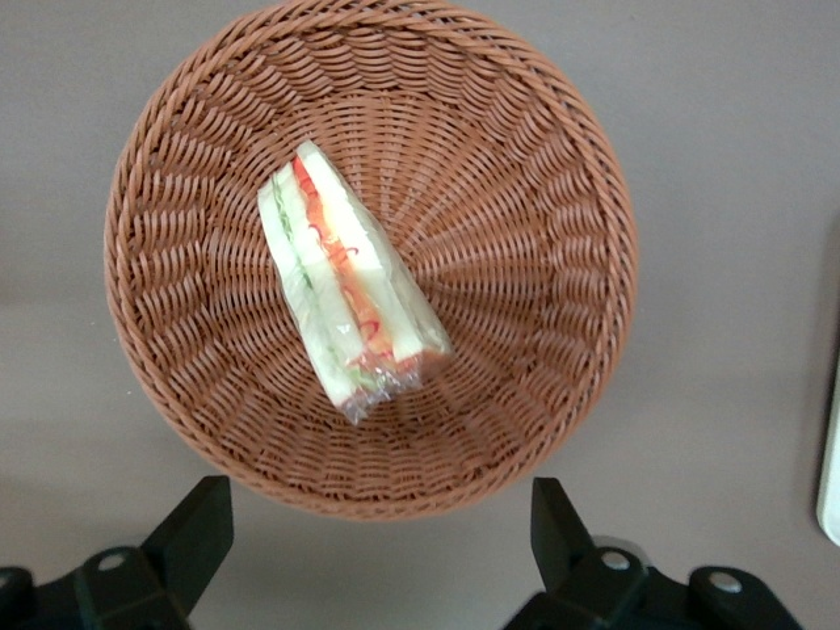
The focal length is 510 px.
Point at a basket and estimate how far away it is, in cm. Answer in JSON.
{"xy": [526, 261], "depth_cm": 31.6}
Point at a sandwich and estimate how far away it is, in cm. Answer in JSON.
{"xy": [348, 294], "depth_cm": 22.6}
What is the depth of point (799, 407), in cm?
35.8
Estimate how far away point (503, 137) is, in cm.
29.9
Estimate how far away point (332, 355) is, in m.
0.219
